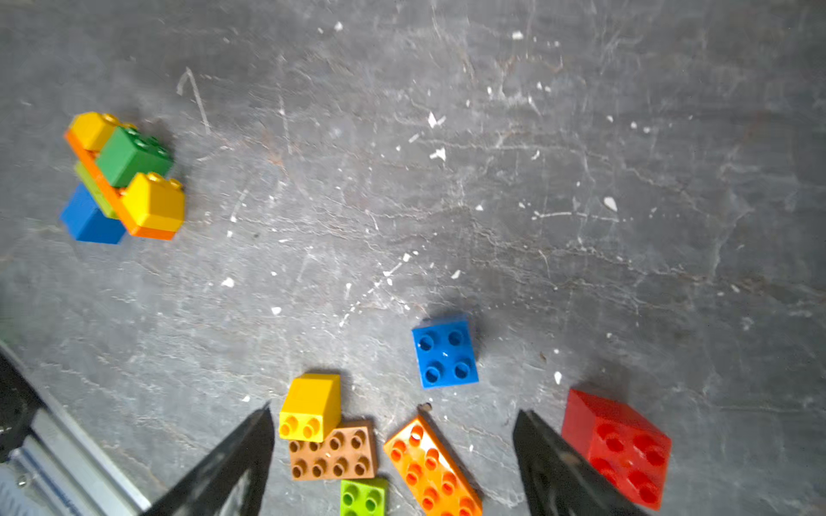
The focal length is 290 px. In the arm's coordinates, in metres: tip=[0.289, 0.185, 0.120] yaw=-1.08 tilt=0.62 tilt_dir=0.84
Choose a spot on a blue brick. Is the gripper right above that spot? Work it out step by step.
Blue brick: at (443, 336)
Spot straight below the gripper: (429, 370)
Error right in the image ≈ 0.008 m
Error up in the image ≈ 0.017 m
Image right, in the arm's axes = (cos(yaw), sin(yaw)) = (cos(-1.08), sin(-1.08)) = (0.471, -0.882)
Image up, in the arm's axes = (-sin(yaw), cos(yaw)) = (0.882, 0.471)
Move = error right × image right + error up × image up = 0.008 × (0.471, -0.882) + 0.017 × (0.882, 0.471) = (0.019, 0.001) m
Target = tip + move = (0.289, 0.185) + (0.019, 0.001) = (0.308, 0.186) m
Distance to move = √(0.019² + 0.001²) = 0.019 m
Lined up (within 0.02 m)? 0.019 < 0.02, so yes
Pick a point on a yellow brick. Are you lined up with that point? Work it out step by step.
Yellow brick: at (311, 411)
Spot straight below the gripper: (429, 370)
Error right in the image ≈ -0.080 m
Error up in the image ≈ -0.032 m
Image right, in the arm's axes = (cos(yaw), sin(yaw)) = (cos(-1.08), sin(-1.08)) = (0.471, -0.882)
Image up, in the arm's axes = (-sin(yaw), cos(yaw)) = (0.882, 0.471)
Move = error right × image right + error up × image up = -0.080 × (0.471, -0.882) + (-0.032) × (0.882, 0.471) = (-0.066, 0.055) m
Target = tip + move = (0.289, 0.185) + (-0.066, 0.055) = (0.223, 0.240) m
Distance to move = √((-0.066)² + 0.055²) = 0.086 m
Lined up (within 0.02 m)? 0.086 ≥ 0.02, so no
